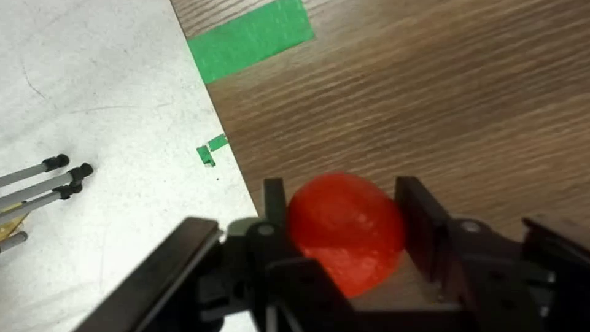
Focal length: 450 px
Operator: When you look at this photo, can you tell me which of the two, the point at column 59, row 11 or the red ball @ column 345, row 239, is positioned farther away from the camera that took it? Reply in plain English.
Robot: Between the point at column 59, row 11 and the red ball @ column 345, row 239, the greater distance from the camera belongs to the point at column 59, row 11.
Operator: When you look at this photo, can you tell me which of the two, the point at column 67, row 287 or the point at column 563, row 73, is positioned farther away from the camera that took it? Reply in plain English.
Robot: Between the point at column 67, row 287 and the point at column 563, row 73, the greater distance from the camera belongs to the point at column 67, row 287.
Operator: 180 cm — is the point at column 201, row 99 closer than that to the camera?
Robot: Yep.
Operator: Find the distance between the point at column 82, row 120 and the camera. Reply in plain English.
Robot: Along the camera's viewing axis, the point at column 82, row 120 is 90.5 cm out.
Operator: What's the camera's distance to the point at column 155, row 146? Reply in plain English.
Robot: In camera coordinates, the point at column 155, row 146 has a depth of 89.7 cm.
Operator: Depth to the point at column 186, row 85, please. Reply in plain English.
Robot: The depth of the point at column 186, row 85 is 87.9 cm.
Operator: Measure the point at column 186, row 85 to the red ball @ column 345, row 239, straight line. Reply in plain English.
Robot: The point at column 186, row 85 and the red ball @ column 345, row 239 are 79.0 cm apart.
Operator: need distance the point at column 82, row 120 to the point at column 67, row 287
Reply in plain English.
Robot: The 3D distance between the point at column 82, row 120 and the point at column 67, row 287 comes to 37.2 cm.
